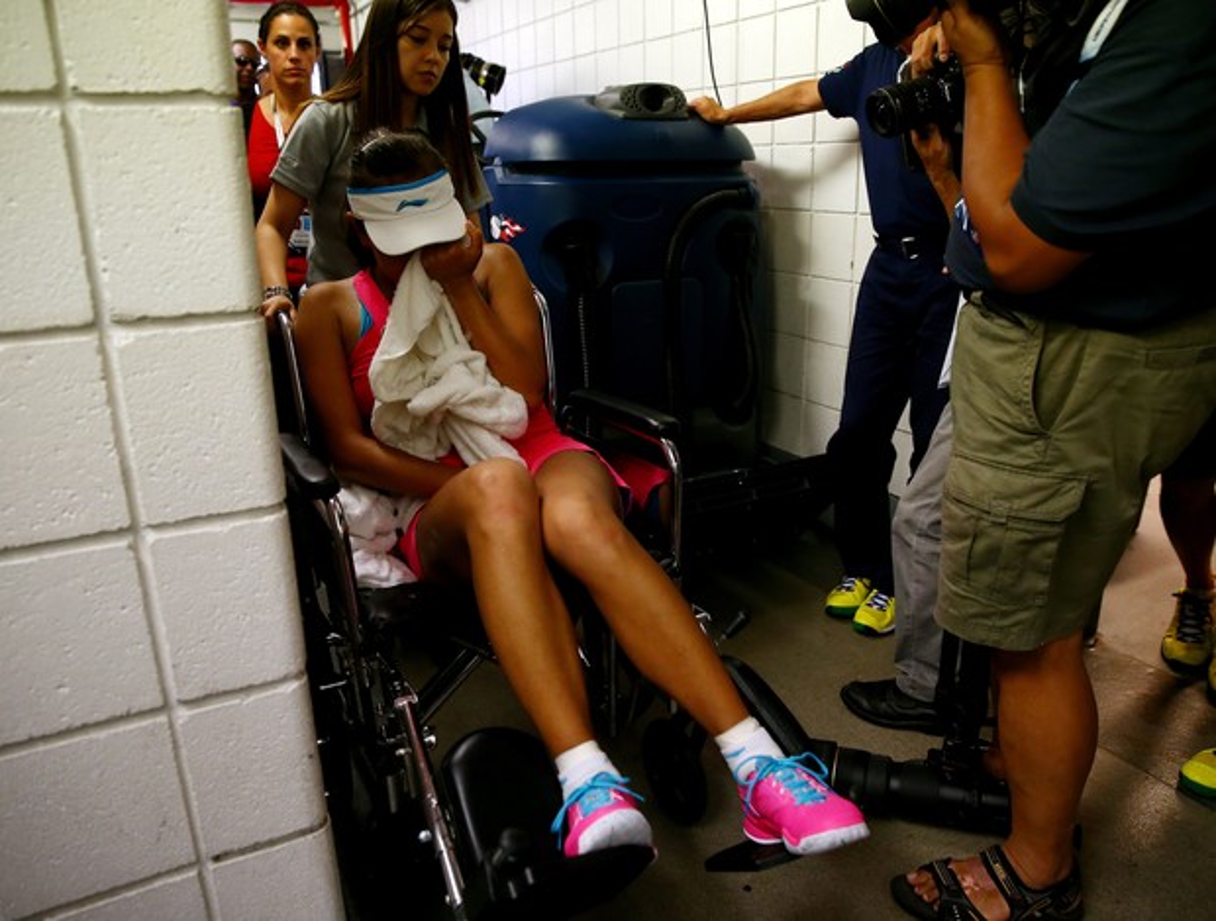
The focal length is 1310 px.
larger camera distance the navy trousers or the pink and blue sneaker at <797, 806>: The navy trousers
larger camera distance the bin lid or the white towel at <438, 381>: The bin lid
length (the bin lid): 2.4 ft
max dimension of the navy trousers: 2.9 ft
